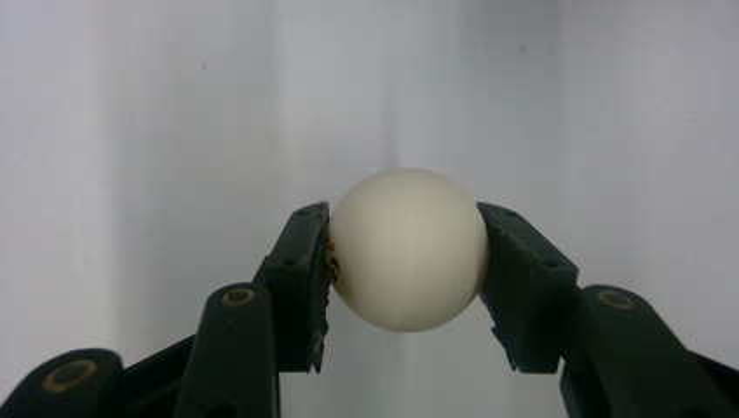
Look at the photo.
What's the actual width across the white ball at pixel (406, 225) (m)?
0.033 m.
